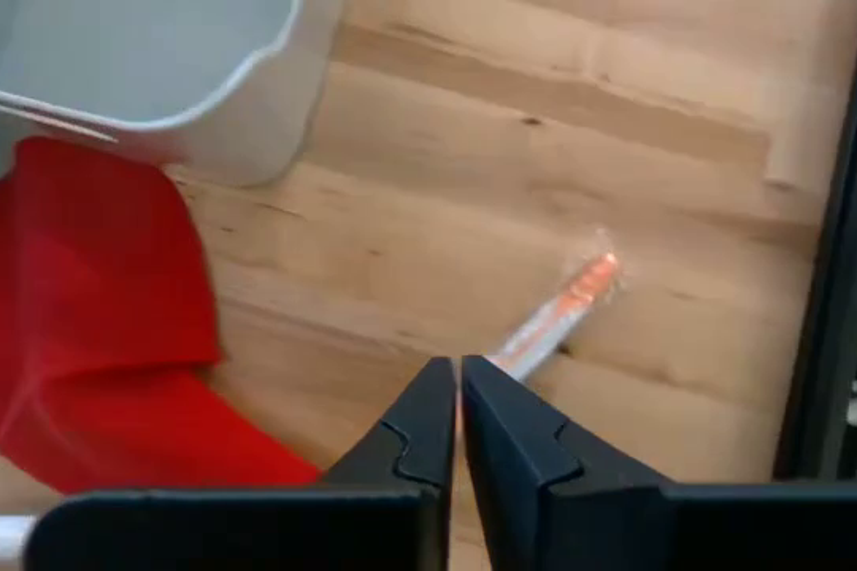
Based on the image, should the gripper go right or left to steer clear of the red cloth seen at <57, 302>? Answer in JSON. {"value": "right"}
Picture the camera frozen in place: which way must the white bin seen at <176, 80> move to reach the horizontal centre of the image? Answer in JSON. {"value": "right"}
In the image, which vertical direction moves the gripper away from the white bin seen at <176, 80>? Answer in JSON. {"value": "down"}
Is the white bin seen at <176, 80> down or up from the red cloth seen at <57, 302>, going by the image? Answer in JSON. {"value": "up"}
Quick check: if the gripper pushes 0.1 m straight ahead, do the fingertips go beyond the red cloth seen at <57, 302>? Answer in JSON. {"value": true}
